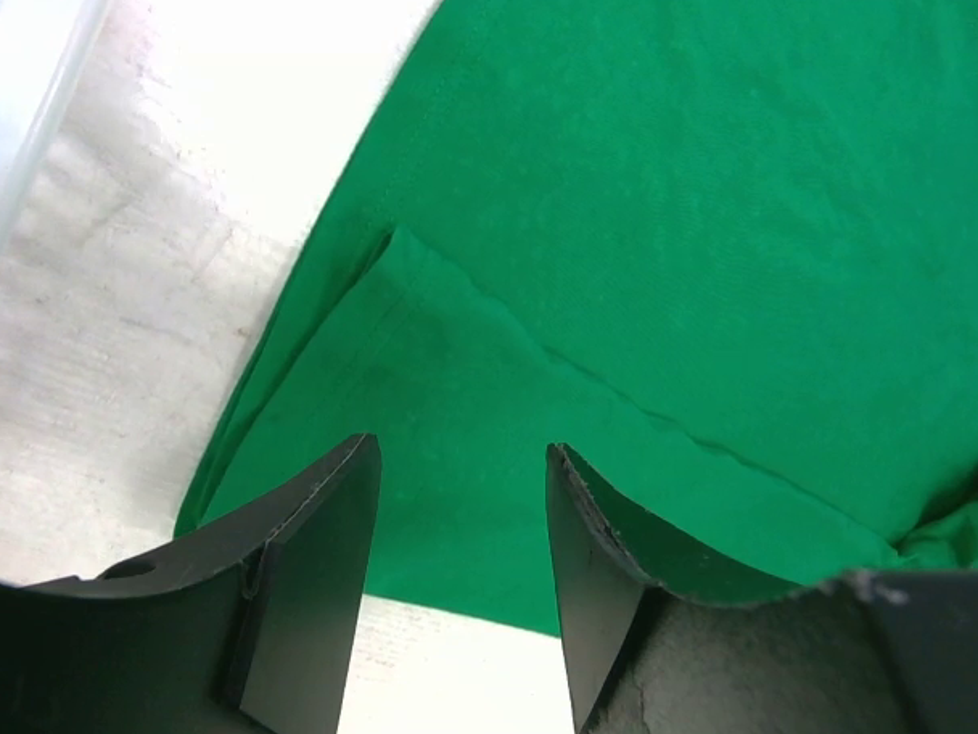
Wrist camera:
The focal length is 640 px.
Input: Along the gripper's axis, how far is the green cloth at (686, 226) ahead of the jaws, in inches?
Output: Roughly 5.1 in.
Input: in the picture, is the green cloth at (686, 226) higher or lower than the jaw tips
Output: Higher.
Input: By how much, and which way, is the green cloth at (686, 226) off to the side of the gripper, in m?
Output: 0.086 m right.
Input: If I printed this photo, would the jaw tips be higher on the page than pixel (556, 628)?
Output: Yes.
